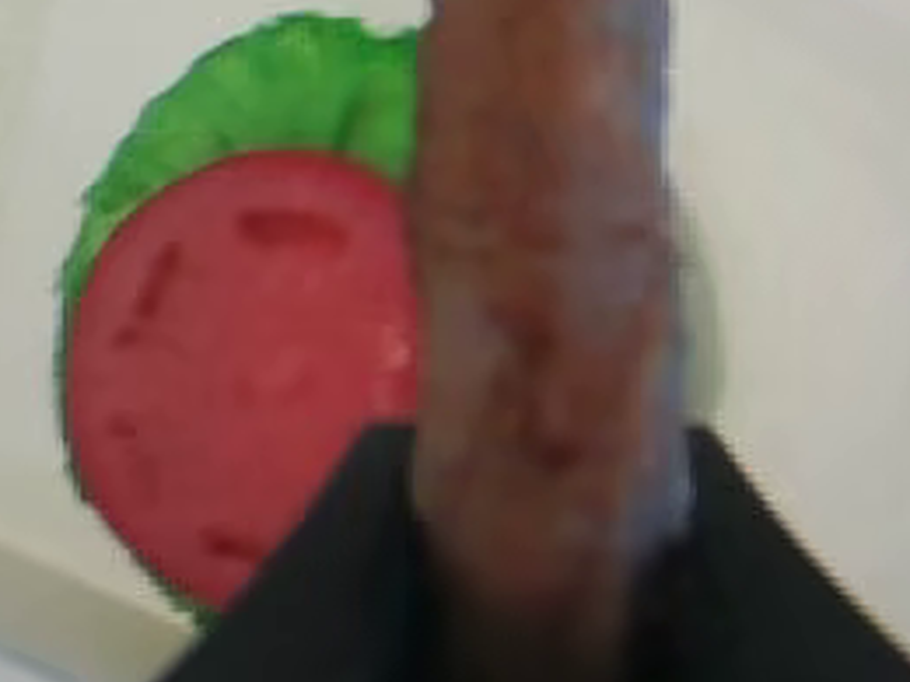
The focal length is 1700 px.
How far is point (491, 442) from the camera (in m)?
0.096
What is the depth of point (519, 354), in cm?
9.5
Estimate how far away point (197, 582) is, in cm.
30.6
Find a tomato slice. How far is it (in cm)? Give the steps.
Pixel: (243, 330)
Edges: (91, 501), (389, 190)
Size in the image = √((389 - 91)² + (501 - 190)²) = 431 px
Actual size ≈ 8.2 cm
Depth = focal length · actual size / size in the image = 1700 · 8.2 / 431 = 32.3 cm
